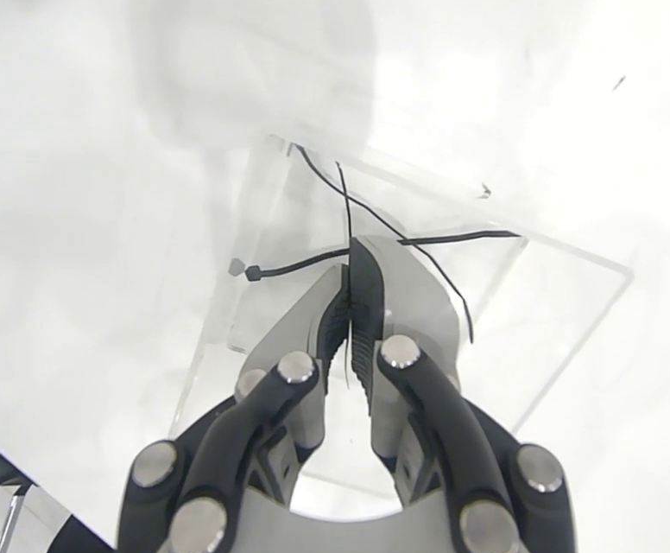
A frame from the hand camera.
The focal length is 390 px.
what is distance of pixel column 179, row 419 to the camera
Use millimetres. Around 172 millimetres.
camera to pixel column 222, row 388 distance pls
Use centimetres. Around 16.5 centimetres.
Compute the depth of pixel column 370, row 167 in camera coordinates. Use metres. Around 0.124 metres.
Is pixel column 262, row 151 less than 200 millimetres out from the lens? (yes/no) Yes
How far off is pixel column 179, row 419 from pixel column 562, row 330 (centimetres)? I'd say 16.3 centimetres.
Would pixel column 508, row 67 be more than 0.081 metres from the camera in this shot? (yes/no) Yes
